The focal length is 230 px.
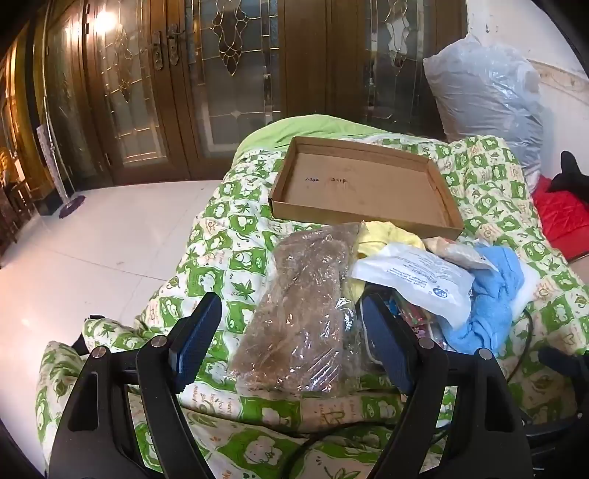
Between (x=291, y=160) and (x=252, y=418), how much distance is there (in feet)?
1.338

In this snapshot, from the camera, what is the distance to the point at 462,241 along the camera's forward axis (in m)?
0.307

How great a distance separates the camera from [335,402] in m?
0.144

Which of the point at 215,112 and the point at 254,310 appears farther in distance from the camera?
the point at 215,112

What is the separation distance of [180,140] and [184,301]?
1343mm

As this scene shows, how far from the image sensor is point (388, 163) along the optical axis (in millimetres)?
431

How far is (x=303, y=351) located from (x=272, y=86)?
1213mm

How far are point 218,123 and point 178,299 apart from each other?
4.028 ft

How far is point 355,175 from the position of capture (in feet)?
1.319

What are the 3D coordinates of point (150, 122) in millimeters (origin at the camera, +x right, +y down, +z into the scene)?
(-917, -770, 1122)

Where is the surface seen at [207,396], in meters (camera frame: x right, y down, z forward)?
(-0.064, 0.118, 0.135)

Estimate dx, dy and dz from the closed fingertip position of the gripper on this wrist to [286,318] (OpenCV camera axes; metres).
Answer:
(-0.004, 0.029, 0.048)

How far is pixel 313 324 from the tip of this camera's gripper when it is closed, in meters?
0.046

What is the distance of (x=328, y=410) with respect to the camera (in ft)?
0.453

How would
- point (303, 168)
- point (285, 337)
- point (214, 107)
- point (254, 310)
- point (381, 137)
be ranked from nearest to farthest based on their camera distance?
point (285, 337), point (254, 310), point (303, 168), point (381, 137), point (214, 107)

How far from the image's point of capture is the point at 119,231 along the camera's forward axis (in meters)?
1.025

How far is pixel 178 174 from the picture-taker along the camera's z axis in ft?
4.536

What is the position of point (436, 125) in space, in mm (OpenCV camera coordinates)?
(827, -659, 970)

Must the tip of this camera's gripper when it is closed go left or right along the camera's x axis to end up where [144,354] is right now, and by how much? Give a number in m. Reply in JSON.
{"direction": "left", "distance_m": 0.051}

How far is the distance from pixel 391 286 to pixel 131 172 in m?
1.874

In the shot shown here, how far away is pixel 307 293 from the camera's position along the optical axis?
18.4 cm

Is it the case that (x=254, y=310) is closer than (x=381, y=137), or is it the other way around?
(x=254, y=310)

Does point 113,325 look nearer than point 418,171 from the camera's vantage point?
Yes

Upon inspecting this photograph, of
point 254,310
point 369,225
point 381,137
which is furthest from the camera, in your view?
point 381,137

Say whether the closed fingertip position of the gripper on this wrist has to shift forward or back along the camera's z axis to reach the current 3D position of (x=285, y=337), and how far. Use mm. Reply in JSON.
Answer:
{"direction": "forward", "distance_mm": 36}

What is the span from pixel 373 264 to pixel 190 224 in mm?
1032

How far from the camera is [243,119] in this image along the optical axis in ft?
3.688
